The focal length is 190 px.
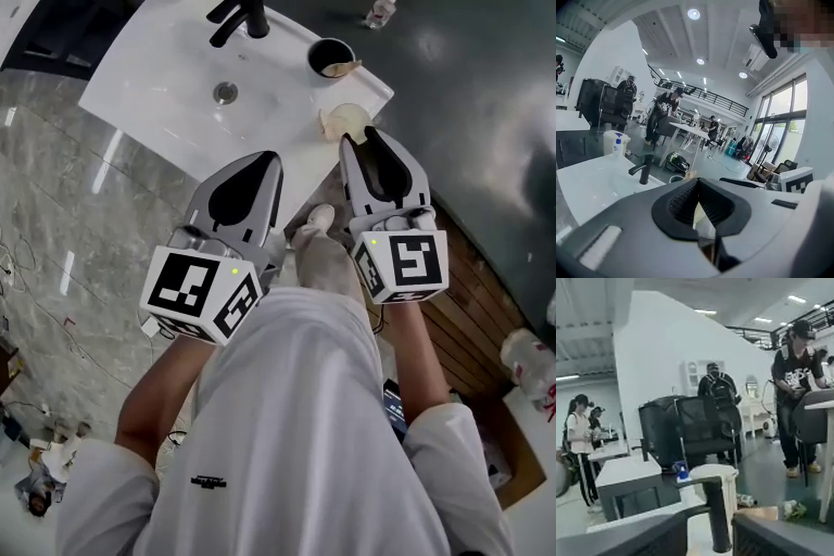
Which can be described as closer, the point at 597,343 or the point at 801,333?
the point at 801,333

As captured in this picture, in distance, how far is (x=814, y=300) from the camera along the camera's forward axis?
5394mm

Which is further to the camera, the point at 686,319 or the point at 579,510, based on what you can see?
the point at 686,319

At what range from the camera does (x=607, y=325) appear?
123.12 inches

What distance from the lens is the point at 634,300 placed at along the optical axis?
139.75 inches

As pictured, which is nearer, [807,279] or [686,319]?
[686,319]

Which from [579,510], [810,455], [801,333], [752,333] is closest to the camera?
[801,333]

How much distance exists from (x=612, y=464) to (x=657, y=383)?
235.6cm

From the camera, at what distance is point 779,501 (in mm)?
1315

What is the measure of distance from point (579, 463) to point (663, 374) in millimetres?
2190

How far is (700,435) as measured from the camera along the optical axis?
2215 millimetres

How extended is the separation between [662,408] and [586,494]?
5.137ft

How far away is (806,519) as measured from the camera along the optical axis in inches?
39.87

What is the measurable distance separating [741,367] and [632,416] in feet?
9.216

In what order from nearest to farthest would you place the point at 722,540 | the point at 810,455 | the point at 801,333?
1. the point at 722,540
2. the point at 801,333
3. the point at 810,455

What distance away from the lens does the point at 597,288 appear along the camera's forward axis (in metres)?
2.141

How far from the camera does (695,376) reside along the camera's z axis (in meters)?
3.936

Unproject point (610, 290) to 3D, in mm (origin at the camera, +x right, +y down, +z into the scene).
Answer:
(-1140, -1668, 2216)

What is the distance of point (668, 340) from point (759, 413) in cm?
255.9

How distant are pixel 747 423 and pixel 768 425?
529mm

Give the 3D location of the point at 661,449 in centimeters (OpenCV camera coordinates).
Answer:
(-45.9, 43.6, 256.5)

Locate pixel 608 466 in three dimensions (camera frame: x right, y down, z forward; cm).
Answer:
(-71.9, 40.1, 151.8)

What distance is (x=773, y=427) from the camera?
3754mm
